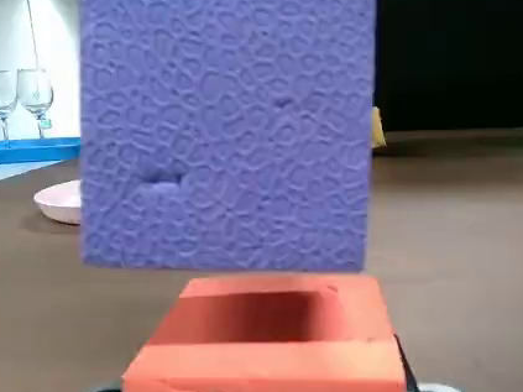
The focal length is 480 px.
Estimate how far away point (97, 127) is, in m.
0.083
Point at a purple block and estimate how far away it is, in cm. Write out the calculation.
Position in the image: (229, 78)
Opposite edges: (82, 115), (370, 125)
Size in pixels = √((370 − 82)² + (125 − 115)²) = 288 px
Real size ≈ 5.0 cm
Depth = focal length × real size ÷ size in pixels = 480 × 5.0 ÷ 288 = 8.3 cm
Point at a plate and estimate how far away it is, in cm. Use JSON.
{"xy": [58, 200], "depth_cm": 50.4}
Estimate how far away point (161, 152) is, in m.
0.084
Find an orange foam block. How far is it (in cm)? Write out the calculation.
Position in the image: (267, 380)
Opposite edges: (124, 380), (403, 380)
Size in pixels = 403 − 124 = 279 px
Real size ≈ 5.6 cm
Depth = focal length × real size ÷ size in pixels = 480 × 5.6 ÷ 279 = 9.6 cm
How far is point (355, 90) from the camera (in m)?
0.082
